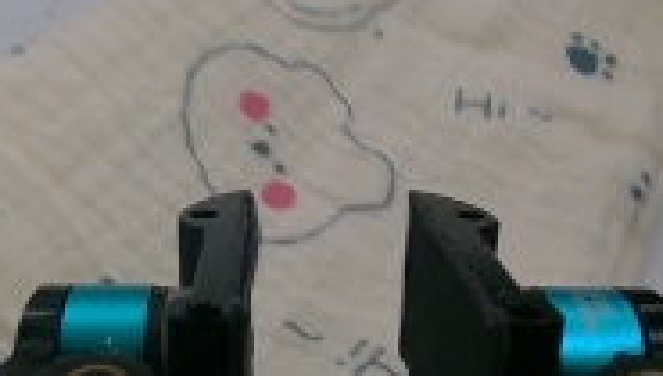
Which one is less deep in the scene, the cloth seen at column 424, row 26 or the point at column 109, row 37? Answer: The point at column 109, row 37.
